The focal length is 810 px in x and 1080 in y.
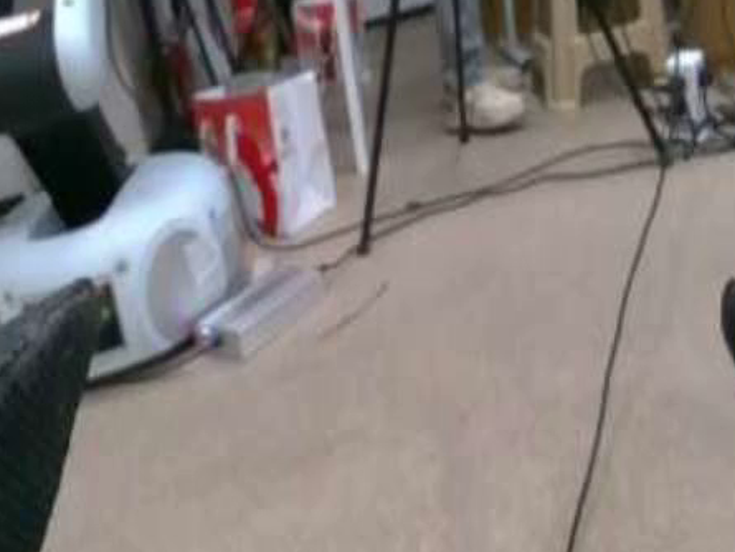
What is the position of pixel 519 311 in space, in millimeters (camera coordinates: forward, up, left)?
(1397, -47, -261)

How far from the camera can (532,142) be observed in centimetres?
211.1

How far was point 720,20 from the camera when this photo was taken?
7.314 feet

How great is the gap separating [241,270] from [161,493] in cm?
52.4

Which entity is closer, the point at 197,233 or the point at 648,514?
the point at 648,514

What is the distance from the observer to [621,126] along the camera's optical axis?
6.792 feet

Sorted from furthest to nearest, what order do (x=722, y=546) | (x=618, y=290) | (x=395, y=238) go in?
(x=395, y=238) > (x=618, y=290) > (x=722, y=546)

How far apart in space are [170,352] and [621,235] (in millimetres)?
883

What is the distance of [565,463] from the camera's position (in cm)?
103.6

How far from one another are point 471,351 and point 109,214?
686 mm

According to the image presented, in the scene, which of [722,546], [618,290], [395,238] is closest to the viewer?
[722,546]

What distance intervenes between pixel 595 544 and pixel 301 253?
3.298 ft

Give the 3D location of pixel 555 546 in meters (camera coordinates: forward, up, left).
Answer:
(0.922, -0.233, -0.215)

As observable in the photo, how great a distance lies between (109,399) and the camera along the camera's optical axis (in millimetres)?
1417

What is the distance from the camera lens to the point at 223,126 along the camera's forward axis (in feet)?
6.168

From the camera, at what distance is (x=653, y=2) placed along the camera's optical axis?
87.40 inches

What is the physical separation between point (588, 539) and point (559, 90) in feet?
5.051

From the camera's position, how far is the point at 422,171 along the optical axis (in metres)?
2.105

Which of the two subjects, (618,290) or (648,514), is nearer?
(648,514)

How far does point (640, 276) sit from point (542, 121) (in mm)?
886

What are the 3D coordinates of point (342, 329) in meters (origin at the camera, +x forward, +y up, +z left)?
(1.467, -0.074, 0.046)

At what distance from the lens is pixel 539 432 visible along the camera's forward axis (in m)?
1.099
